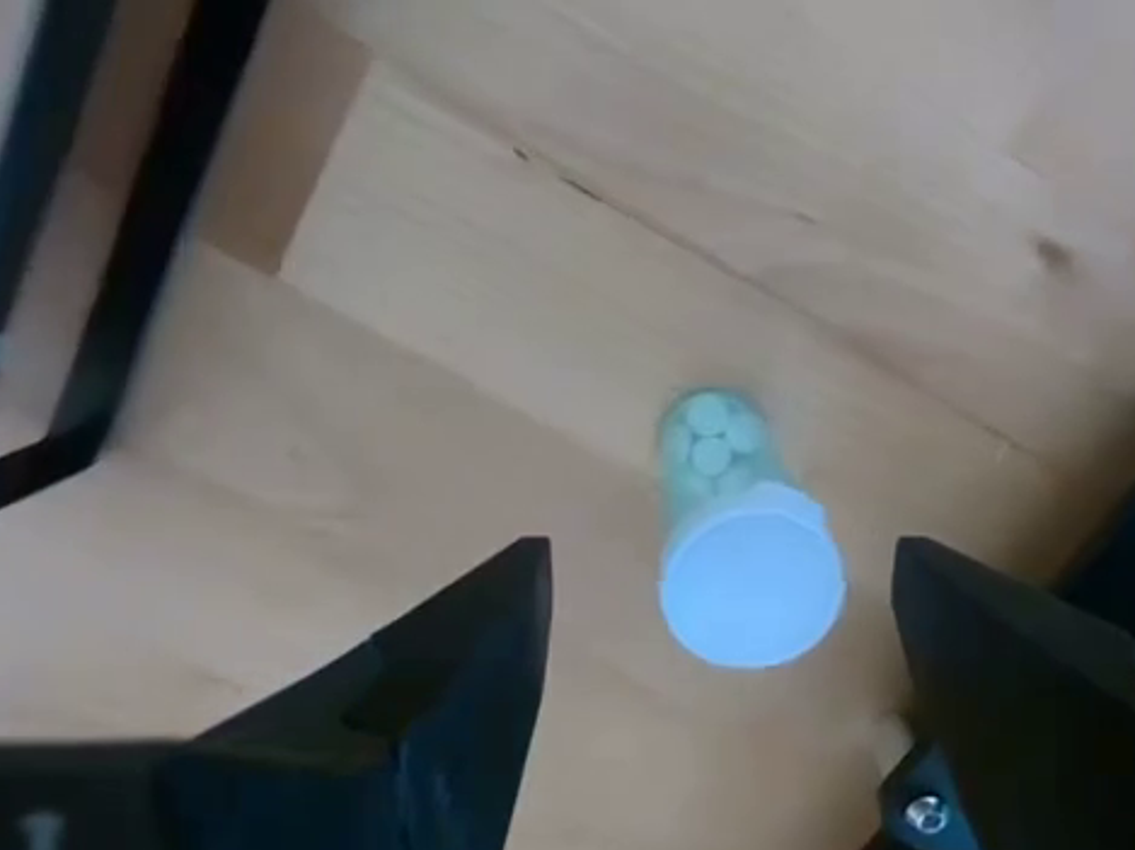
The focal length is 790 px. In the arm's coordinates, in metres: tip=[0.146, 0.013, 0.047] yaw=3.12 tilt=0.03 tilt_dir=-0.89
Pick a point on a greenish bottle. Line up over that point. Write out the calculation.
Greenish bottle: at (741, 546)
Going straight down, the gripper lands at: (744, 565)
Gap right in the picture ≈ 0.000 m
Gap up in the picture ≈ 0.003 m
Picture right, in the arm's axes = (cos(yaw), sin(yaw)) = (cos(3.12), sin(3.12)) = (-1.000, 0.022)
Picture up, in the arm's axes = (-sin(yaw), cos(yaw)) = (-0.022, -1.000)
Move = gap right * picture right + gap up * picture up = 0.000 * (-1.000, 0.022) + 0.003 * (-0.022, -1.000) = (0.000, -0.003) m
Goal = tip + move = (0.146, 0.013) + (0.000, -0.003) = (0.146, 0.010) m
Length of the move = sqrt(0.000^2 + (-0.003)^2) = 0.003 m
Lined up before moving (within 0.02 m)? 0.003 < 0.02, so yes
